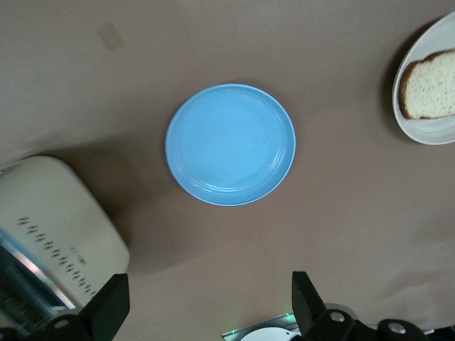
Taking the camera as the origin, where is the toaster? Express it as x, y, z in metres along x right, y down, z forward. [-0.218, 0.075, 0.331]
